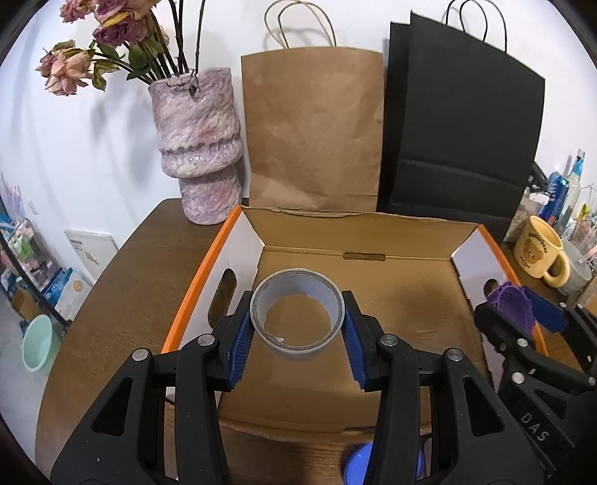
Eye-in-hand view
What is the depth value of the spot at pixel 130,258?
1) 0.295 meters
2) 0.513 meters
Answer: 1
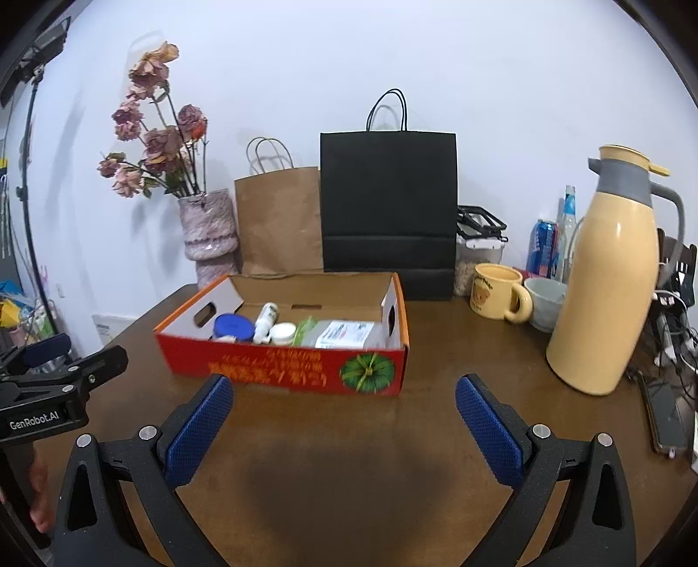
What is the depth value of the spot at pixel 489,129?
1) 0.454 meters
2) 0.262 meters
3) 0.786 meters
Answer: 1
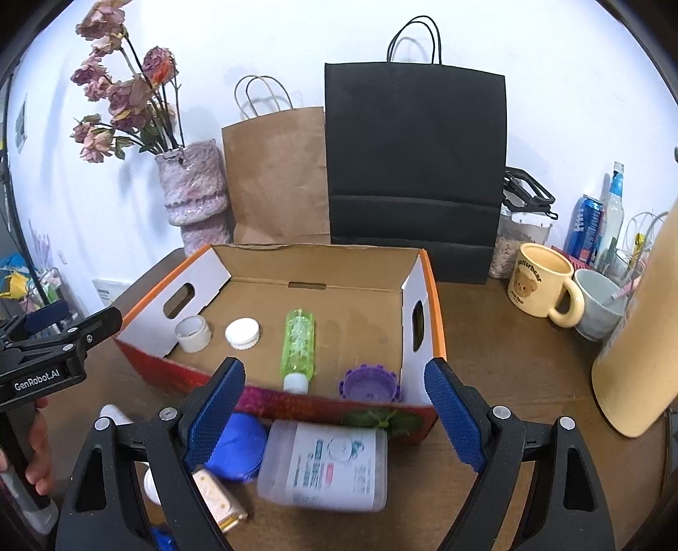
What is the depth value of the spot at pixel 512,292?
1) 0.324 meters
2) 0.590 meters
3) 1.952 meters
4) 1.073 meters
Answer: 1
